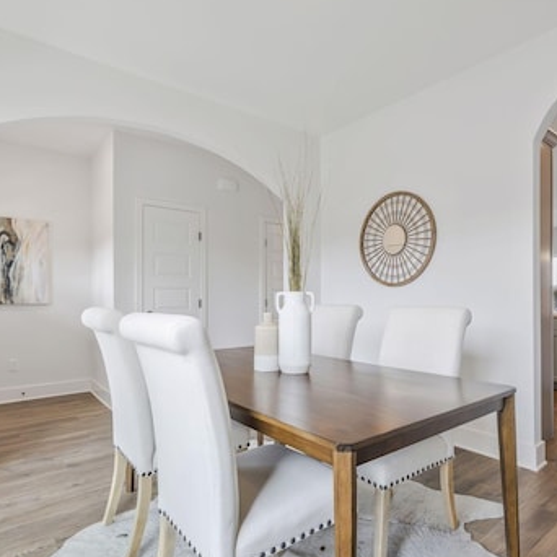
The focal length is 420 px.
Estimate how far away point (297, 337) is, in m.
1.820
